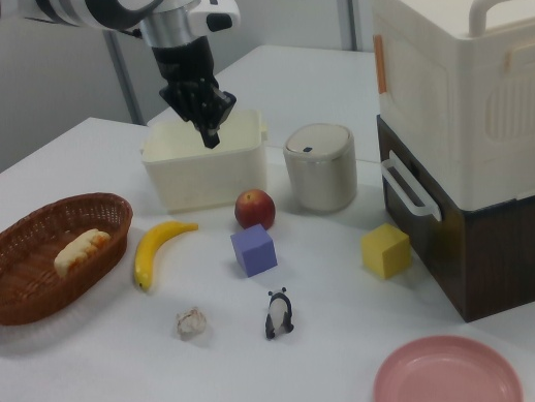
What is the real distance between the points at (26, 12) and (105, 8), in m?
0.120
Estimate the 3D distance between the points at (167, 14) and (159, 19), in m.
0.012
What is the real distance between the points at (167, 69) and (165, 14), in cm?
8.2
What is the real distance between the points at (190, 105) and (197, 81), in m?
0.053
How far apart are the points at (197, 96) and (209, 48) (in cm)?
6.9
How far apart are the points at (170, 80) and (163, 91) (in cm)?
7.4
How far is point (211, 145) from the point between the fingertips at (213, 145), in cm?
1.4
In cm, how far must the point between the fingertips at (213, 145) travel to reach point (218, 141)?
1.7
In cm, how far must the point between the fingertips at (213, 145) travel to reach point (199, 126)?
3.8
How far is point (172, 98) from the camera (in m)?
0.918
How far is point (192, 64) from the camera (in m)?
0.832
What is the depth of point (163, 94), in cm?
91.6
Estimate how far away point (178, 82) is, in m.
0.844
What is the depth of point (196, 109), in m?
0.890
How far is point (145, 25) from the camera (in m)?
0.794
